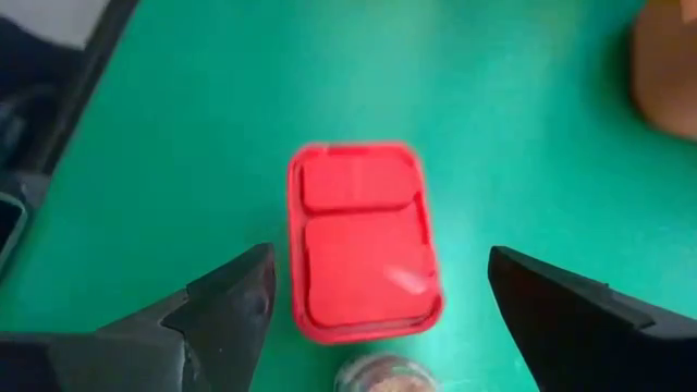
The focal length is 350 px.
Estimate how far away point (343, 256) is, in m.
0.106
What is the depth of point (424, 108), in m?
0.230
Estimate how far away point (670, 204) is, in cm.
22.6
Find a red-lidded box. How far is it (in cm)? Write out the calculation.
Position in the image: (364, 265)
Opposite edges: (357, 145), (370, 338)
Span in the image = sqrt((370 - 357)**2 + (338 - 145)**2) = 193 px
Actual span ~ 6.2 cm
Depth = focal length * actual span / span in the image = 350 * 6.2 / 193 = 11.2 cm
